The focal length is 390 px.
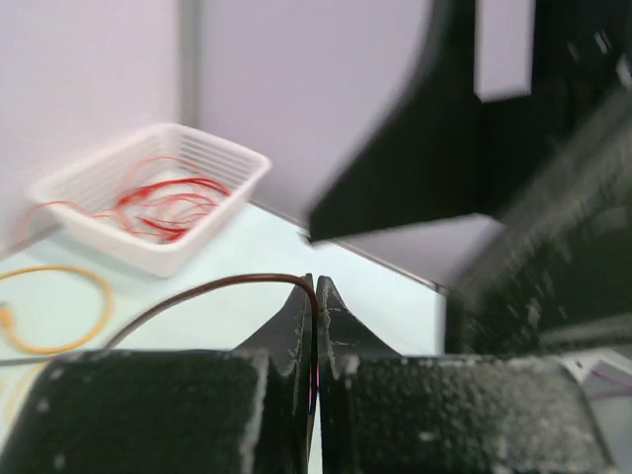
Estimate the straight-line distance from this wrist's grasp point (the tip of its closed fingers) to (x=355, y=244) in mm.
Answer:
709

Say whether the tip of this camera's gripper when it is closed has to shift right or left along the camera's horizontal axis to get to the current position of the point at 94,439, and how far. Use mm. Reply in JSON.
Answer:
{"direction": "left", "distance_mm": 16}

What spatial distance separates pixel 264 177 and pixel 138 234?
11.90 inches

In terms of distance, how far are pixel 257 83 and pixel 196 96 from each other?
16.6 centimetres

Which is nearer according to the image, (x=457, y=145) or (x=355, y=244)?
(x=457, y=145)

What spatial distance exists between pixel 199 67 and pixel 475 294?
2.860 feet

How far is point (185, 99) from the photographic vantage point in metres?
0.84

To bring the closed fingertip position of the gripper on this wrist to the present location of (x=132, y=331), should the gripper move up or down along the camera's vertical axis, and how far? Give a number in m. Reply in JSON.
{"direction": "down", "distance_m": 0.112}

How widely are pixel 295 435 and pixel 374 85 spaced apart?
68.7 centimetres

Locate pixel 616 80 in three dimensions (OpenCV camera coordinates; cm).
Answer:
(9.2, -4.9, 11.8)

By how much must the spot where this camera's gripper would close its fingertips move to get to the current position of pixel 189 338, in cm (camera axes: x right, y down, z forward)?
(-18.6, 12.4, 40.5)

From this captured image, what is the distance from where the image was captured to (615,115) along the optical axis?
0.194 ft

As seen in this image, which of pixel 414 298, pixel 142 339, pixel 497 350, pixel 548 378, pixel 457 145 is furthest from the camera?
pixel 414 298

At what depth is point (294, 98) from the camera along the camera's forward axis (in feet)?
2.45

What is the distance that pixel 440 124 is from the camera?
0.496 ft

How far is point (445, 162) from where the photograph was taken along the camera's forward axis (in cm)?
15.6

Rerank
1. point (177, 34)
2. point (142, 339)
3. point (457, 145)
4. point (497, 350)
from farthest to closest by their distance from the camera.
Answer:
point (177, 34)
point (142, 339)
point (457, 145)
point (497, 350)

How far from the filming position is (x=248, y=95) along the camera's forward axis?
0.79 m

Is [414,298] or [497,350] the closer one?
[497,350]

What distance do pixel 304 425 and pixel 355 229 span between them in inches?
3.72

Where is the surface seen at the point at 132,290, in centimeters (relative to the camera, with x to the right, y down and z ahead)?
(-29.0, 7.9, 59.6)

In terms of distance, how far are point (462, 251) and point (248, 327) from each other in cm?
44.1

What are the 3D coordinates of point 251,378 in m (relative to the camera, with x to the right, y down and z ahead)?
(-0.006, 0.013, 0.035)

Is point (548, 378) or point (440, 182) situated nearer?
point (548, 378)

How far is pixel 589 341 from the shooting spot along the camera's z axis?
2.47 inches

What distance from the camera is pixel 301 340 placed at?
0.284ft

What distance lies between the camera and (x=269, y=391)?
42 mm
